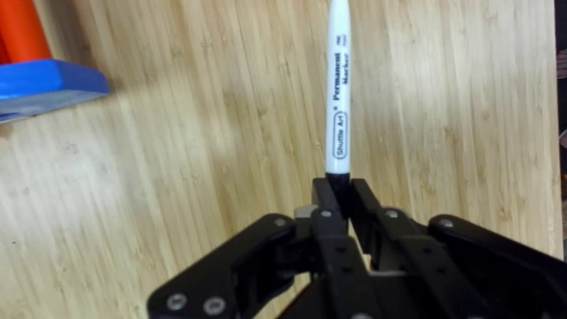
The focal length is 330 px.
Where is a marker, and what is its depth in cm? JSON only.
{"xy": [343, 84], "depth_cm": 15.6}
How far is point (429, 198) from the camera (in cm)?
29.0
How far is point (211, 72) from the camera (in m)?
0.249
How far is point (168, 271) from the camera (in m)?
0.274
